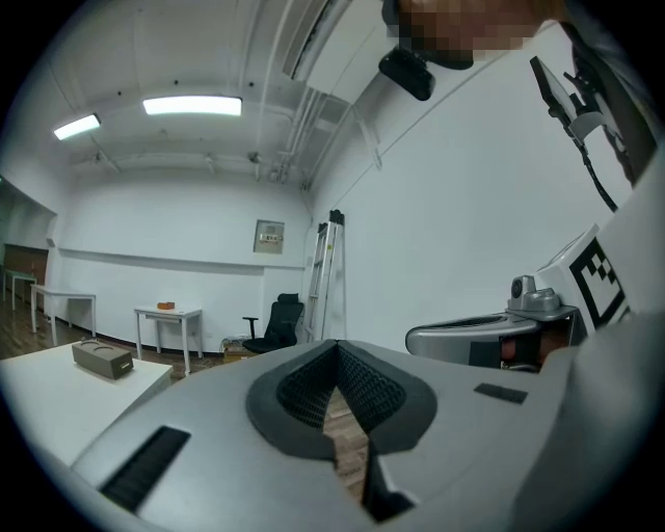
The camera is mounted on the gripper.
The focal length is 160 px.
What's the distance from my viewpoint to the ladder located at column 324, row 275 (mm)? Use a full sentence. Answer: The ladder located at column 324, row 275 lies at roughly 1418mm from the camera.
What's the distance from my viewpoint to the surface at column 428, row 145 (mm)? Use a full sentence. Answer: The surface at column 428, row 145 lies at roughly 740mm from the camera.
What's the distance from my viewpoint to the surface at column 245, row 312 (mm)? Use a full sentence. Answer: The surface at column 245, row 312 lies at roughly 2154mm from the camera.
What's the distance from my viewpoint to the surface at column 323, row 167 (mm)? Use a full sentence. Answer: The surface at column 323, row 167 lies at roughly 2215mm from the camera.
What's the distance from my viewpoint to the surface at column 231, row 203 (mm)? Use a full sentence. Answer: The surface at column 231, row 203 lies at roughly 2170mm from the camera.
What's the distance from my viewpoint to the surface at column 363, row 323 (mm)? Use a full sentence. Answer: The surface at column 363, row 323 lies at roughly 1243mm from the camera.
